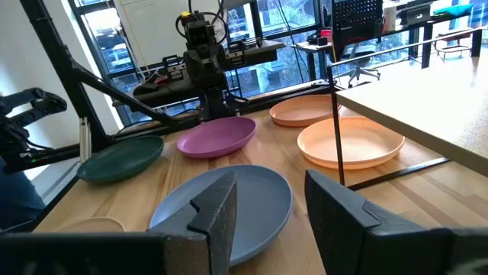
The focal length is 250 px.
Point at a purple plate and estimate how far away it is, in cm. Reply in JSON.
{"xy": [219, 137], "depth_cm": 63.6}
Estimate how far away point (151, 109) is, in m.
0.727
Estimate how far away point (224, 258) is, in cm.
7.8
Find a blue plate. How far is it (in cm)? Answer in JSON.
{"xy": [264, 195], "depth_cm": 36.9}
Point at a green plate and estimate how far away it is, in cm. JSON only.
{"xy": [126, 159], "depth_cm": 62.0}
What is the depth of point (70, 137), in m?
2.951
